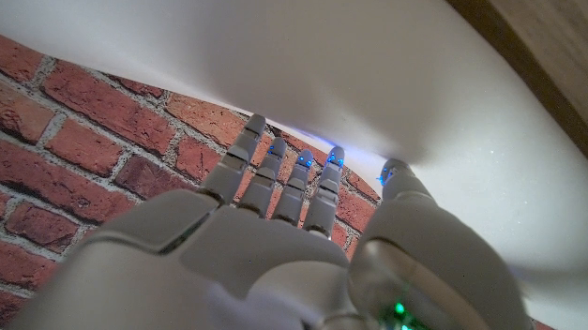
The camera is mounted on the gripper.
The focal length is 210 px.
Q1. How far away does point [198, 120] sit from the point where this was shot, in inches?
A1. 14.1 in

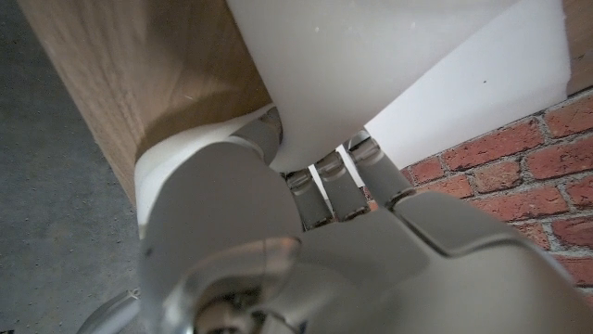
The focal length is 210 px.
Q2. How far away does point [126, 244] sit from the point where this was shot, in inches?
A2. 27.3 in

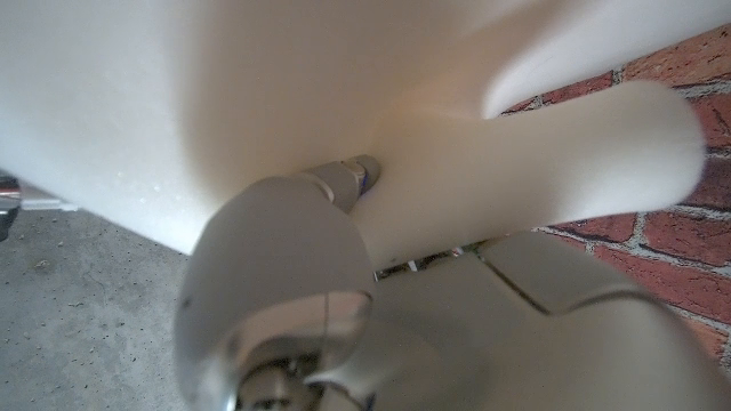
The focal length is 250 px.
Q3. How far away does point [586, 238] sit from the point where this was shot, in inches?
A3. 17.4 in

